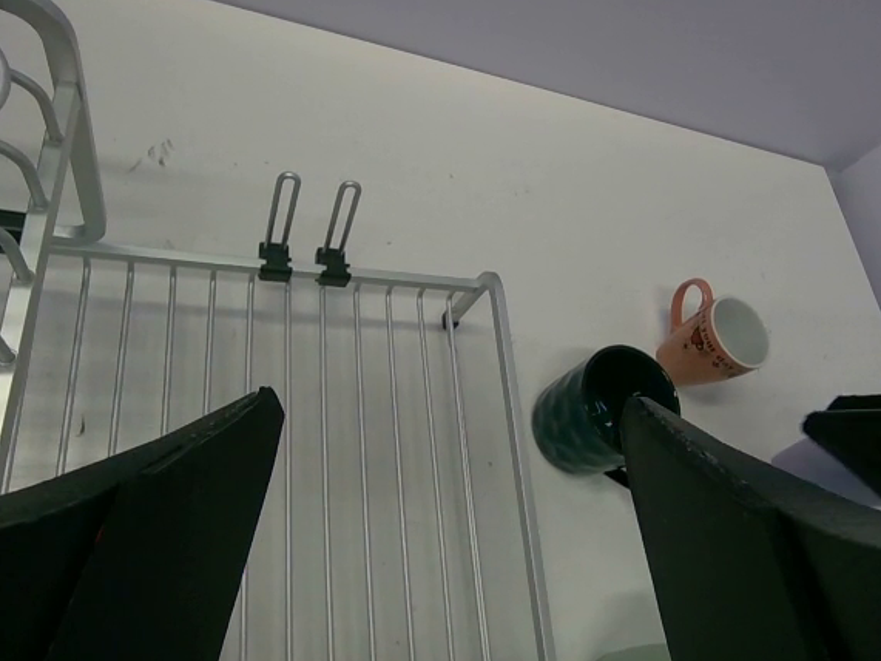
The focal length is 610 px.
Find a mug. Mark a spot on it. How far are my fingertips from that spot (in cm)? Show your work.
Where the fingertips would meet: at (448, 408), depth ~ 14.9 cm
Mug: at (719, 343), depth ~ 50.8 cm
Forward = object depth - fingertip depth = 50.8 - 14.9 = 35.9 cm
Right of the fingertips ~ 21.4 cm
Down from the fingertips ~ -1.1 cm
Total distance = sqrt(forward**2 + right**2 + down**2) = sqrt(35.9**2 + 21.4**2 + (-1.1)**2) = 41.8 cm
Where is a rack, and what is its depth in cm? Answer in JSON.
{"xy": [394, 578], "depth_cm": 41.1}
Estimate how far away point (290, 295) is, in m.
0.46
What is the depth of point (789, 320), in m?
0.70
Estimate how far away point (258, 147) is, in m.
0.50
